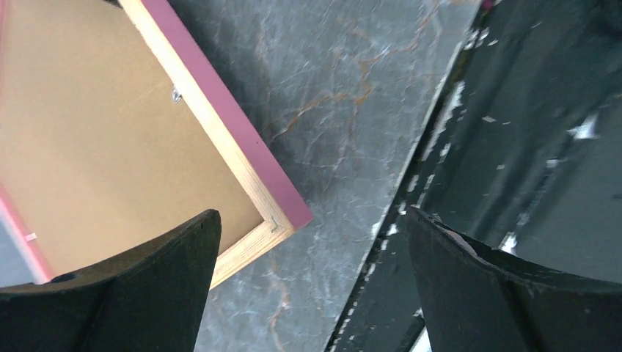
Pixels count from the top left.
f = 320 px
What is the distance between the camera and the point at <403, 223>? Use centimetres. 19.8 centimetres
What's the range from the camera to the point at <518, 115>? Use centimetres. 15.7 centimetres
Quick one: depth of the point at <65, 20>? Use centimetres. 28.8 centimetres
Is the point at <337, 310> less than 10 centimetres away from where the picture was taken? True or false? False
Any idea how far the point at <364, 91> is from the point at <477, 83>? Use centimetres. 6.1 centimetres
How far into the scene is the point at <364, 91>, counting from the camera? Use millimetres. 191 millimetres
